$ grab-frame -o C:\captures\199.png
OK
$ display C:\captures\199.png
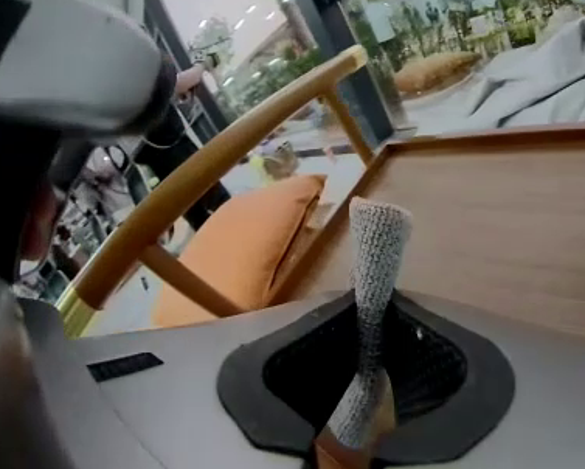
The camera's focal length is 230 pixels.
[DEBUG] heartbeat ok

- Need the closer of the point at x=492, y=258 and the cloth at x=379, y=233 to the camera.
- The cloth at x=379, y=233, by the look of it.
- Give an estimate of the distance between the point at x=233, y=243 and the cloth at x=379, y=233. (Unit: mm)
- About 554 mm.
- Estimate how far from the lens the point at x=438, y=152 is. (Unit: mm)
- Roughly 206 mm.
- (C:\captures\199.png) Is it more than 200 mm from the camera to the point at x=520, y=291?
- no
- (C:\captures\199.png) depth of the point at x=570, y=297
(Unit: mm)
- The depth is 70 mm.
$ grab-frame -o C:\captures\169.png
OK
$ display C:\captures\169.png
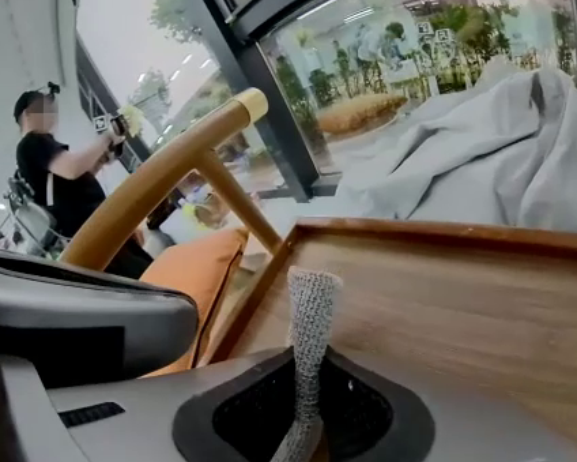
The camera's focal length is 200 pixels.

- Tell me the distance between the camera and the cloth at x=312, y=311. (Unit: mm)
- 86 mm, roughly.
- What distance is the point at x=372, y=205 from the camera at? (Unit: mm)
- Looks like 417 mm.
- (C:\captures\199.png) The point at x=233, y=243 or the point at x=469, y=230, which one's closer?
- That would be the point at x=469, y=230.
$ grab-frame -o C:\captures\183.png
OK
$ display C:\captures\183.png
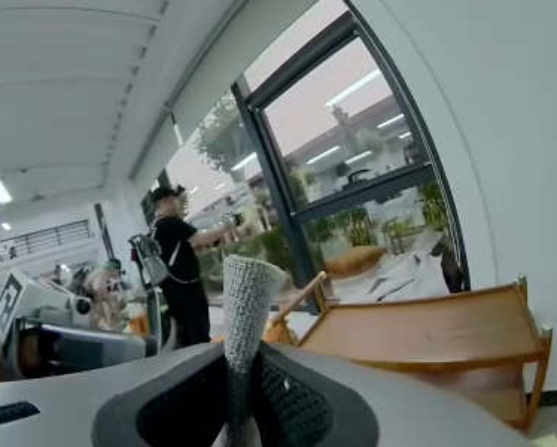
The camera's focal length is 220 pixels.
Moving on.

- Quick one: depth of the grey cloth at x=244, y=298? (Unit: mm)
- Around 91 mm.
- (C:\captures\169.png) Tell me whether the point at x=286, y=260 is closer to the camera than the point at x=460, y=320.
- no
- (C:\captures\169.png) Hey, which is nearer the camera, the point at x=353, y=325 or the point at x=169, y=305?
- Should be the point at x=169, y=305.
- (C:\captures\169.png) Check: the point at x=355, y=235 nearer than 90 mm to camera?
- no
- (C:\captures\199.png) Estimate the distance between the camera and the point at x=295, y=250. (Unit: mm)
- 562 mm or so.
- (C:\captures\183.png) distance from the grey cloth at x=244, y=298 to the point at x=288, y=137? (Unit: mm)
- I get 1427 mm.
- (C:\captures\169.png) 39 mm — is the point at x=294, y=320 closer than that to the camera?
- no
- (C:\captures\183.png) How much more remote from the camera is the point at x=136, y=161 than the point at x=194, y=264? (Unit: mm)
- 1254 mm, approximately.
